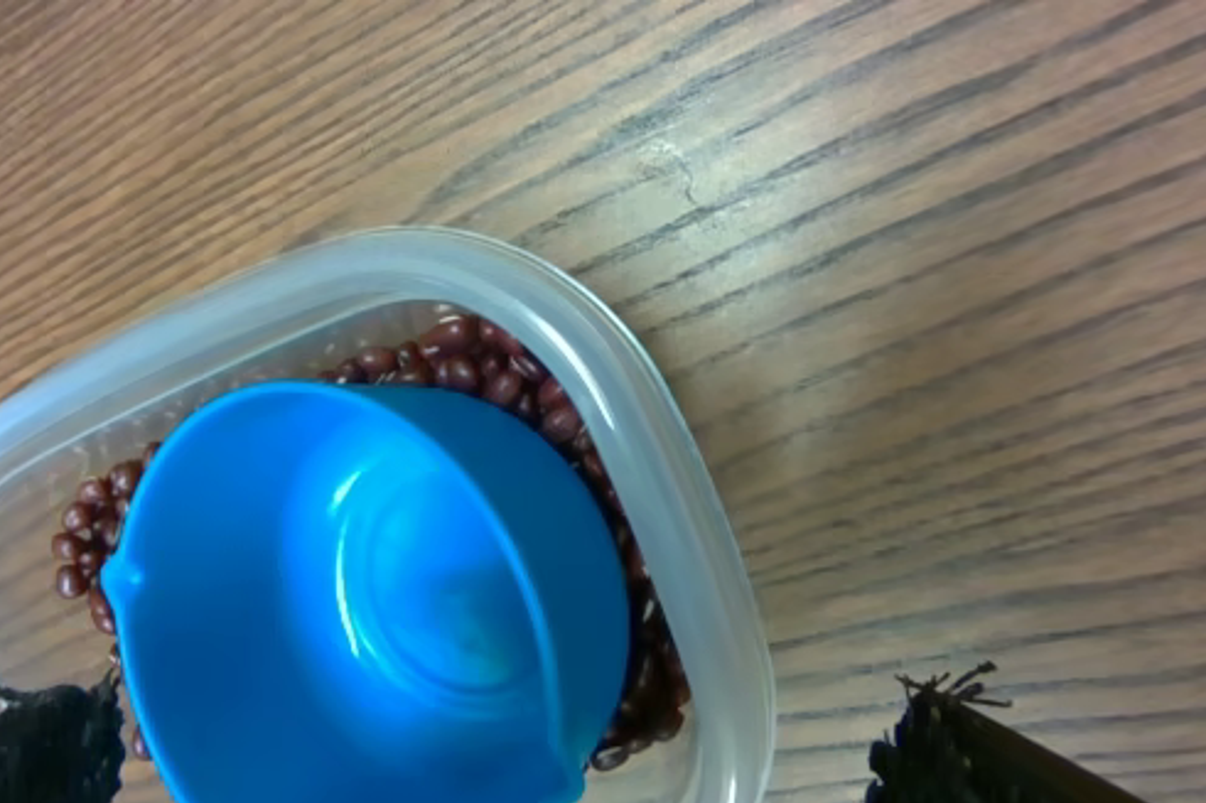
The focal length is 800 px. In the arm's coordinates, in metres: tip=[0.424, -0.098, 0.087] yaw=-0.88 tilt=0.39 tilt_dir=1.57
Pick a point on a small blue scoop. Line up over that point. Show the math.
Small blue scoop: pixel (372, 615)
Where the gripper would land: (552, 659)
Error right in the picture: about -0.049 m
Error up in the picture: about -0.015 m (as if seen from straight overhead; perspective puts the point's pixel above the landing spot)
Picture right, in the arm's axes = (cos(yaw), sin(yaw)) = (cos(-0.88), sin(-0.88)) = (0.637, -0.771)
Picture up, in the arm's axes = (-sin(yaw), cos(yaw)) = (0.771, 0.637)
Move = error right * picture right + error up * picture up = -0.049 * (0.637, -0.771) + (-0.015) * (0.771, 0.637) = (-0.043, 0.028) m
Target = tip + move = (0.424, -0.098) + (-0.043, 0.028) = (0.381, -0.070) m
Length of the move = sqrt((-0.043)^2 + 0.028^2) = 0.051 m
Already lined up (within 0.02 m)? 0.051 >= 0.02, so no
